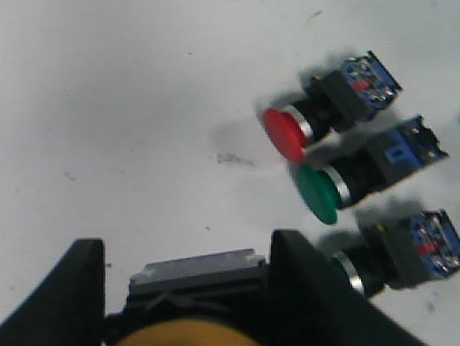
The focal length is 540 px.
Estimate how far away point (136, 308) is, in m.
0.097
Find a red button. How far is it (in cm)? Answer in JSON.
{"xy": [285, 132], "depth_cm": 31.2}
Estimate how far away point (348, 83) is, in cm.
31.4
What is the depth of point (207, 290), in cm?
10.2
